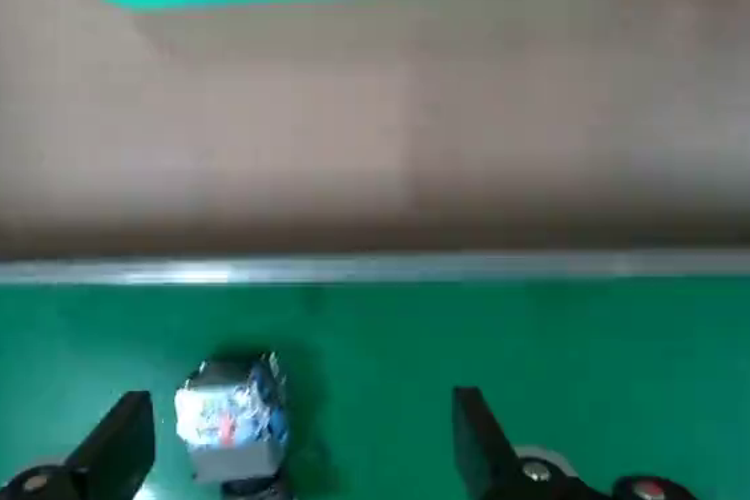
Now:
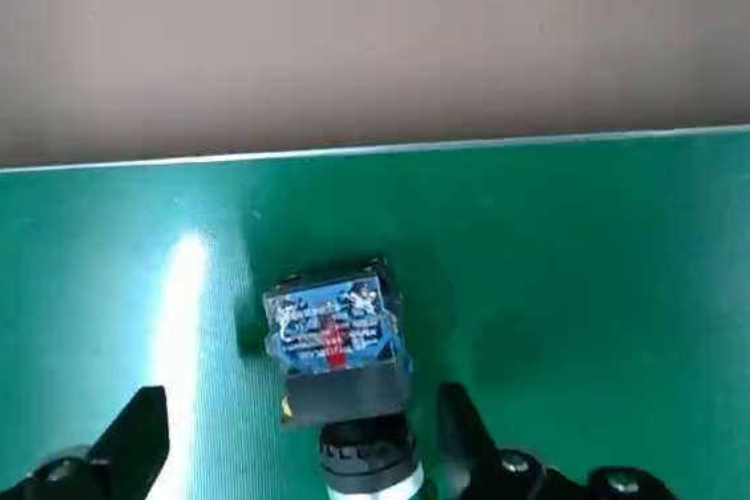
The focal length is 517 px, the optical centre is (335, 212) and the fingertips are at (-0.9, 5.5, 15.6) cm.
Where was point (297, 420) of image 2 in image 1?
[202, 478]
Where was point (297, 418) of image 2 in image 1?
[201, 477]
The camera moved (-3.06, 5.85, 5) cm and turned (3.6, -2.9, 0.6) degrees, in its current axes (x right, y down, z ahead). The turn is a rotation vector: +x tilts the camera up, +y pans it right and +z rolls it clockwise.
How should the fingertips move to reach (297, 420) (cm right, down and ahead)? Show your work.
Same point in image 1: (202, 478)
Lens distortion: small
With the camera's turn undone = (202, 478) rotated by (-3.6, 2.9, -0.6) degrees = (228, 518)
Disparity in y = 518 − 420 = 98 px
Pixels from centre = 518 − 212 = 306 px
Depth = (focal length × move down − pixels from centre × move ahead) ÷ disparity = (517 × 5.85 − 306 × 5) ÷ 98 = (3024.45 − 1530) ÷ 98 = 1494.45 ÷ 98 = 15.2 cm
Right of the camera = (x − centre x) × depth ÷ focal length = (297 − 335) × 15.2 ÷ 517 = -1.1 cm
Down from the camera = (y − centre y) × depth ÷ focal length = (420 − 212) × 15.2 ÷ 517 = 6.1 cm
From the fingertips = (right, down, depth) − fingertips = (-1.1, 6.1, 15.2) − (-0.9, 5.5, 15.6) = (-0.2, 0.6, -0.4) cm
Between the fingers? yes
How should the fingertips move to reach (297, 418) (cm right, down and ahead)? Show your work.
Same point in image 1: (201, 477)
Lens distortion: small
With the camera's turn undone = (201, 477) rotated by (-3.6, 2.9, -0.6) degrees = (227, 517)
Disparity in y = 517 − 418 = 99 px
Pixels from centre = 517 − 212 = 305 px
Depth = (focal length × move down − pixels from centre × move ahead) ÷ disparity = (517 × 5.85 − 305 × 5) ÷ 99 = (3024.45 − 1525) ÷ 99 = 1499.45 ÷ 99 = 15.1 cm
Right of the camera = (x − centre x) × depth ÷ focal length = (297 − 335) × 15.1 ÷ 517 = -1.1 cm
Down from the camera = (y − centre y) × depth ÷ focal length = (418 − 212) × 15.1 ÷ 517 = 6.0 cm
From the fingertips = (right, down, depth) − fingertips = (-1.1, 6.0, 15.1) − (-0.9, 5.5, 15.6) = (-0.2, 0.5, -0.5) cm
Between the fingers? yes
